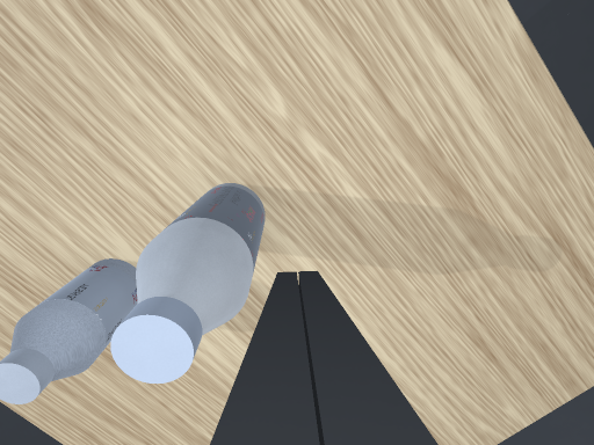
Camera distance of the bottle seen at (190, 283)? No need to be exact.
143mm
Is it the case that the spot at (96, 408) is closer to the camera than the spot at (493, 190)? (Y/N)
N
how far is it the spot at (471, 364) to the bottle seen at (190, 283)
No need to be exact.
334mm
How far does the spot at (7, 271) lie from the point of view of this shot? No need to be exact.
306mm
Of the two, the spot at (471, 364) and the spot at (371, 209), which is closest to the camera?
The spot at (371, 209)
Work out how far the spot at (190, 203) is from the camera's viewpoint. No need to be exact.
293mm
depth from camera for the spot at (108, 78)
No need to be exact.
262mm
